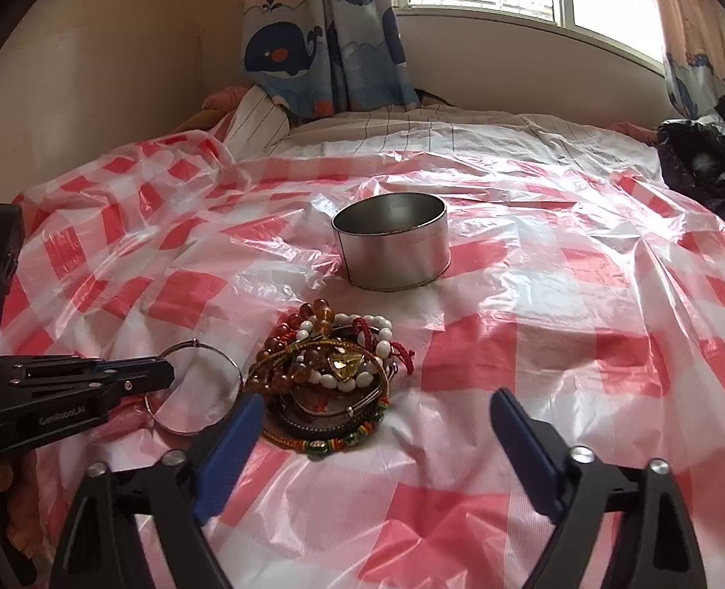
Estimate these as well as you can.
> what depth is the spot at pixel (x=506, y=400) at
That's 3.5 inches.
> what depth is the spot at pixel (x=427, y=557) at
That's 3.5 inches.
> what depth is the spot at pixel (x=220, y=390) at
That's 6.8 inches.
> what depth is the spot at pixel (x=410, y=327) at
That's 8.1 inches.
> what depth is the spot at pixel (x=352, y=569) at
That's 3.4 inches.
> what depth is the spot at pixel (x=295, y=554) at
That's 3.6 inches.
